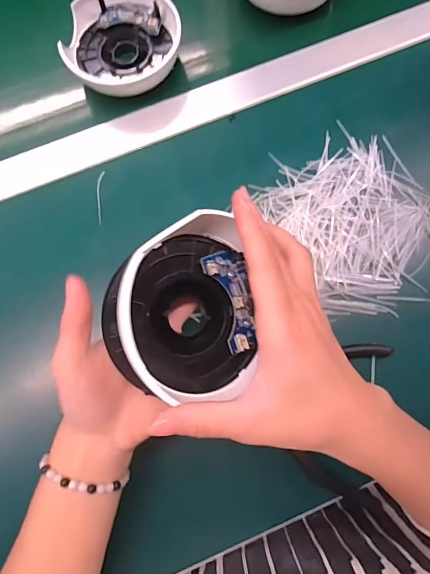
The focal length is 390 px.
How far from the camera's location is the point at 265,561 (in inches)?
11.02

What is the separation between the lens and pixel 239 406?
0.204 m

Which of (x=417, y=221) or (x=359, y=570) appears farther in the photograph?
(x=417, y=221)

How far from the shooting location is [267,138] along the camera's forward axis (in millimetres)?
377

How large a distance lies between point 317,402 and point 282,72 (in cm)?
34.8

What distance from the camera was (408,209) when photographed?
35.6cm

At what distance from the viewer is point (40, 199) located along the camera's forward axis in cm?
37.0

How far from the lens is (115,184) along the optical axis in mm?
372

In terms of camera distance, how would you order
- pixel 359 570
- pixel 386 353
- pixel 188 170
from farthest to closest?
pixel 188 170 > pixel 386 353 > pixel 359 570

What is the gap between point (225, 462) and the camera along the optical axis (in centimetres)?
34.1

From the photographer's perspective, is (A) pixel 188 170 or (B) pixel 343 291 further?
(A) pixel 188 170

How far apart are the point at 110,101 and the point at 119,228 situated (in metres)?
0.163

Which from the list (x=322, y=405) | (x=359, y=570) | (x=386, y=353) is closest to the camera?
(x=322, y=405)

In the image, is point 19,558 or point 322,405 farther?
point 19,558

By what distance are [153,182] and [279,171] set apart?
12.1cm

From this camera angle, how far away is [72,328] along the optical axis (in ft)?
0.743

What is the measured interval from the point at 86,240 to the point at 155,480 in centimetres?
21.5

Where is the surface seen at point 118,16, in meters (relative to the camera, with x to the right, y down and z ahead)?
(-0.099, -0.279, 0.387)

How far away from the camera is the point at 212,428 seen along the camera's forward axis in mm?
202

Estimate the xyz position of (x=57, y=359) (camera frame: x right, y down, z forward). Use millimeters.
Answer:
(-89, 41, 228)

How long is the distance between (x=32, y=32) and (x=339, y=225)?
980 millimetres

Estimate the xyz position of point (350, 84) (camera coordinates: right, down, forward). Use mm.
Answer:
(143, -213, 399)

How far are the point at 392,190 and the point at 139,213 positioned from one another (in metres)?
0.237
